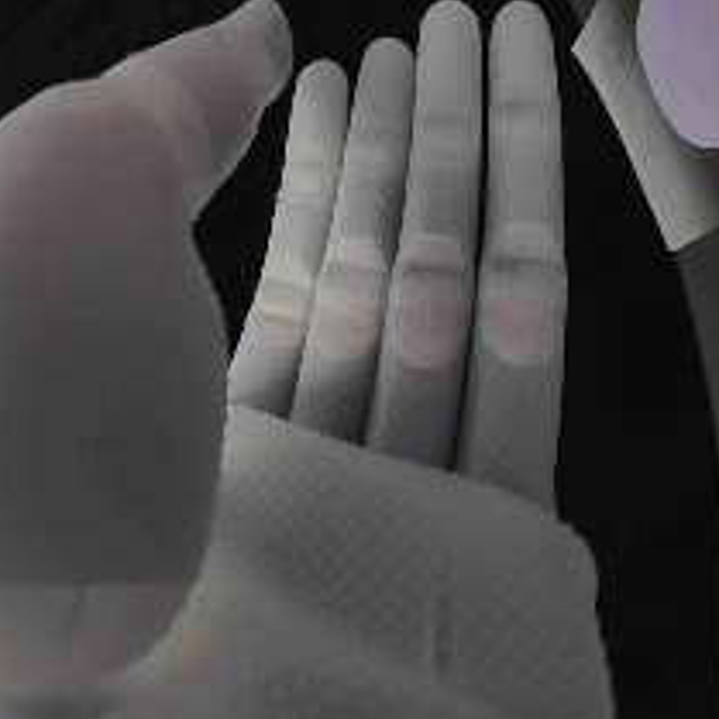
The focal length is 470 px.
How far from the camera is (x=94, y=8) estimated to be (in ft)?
1.894

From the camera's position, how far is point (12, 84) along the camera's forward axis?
1.969 feet

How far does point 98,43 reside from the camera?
0.582 meters

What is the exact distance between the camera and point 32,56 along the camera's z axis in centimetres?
59.4
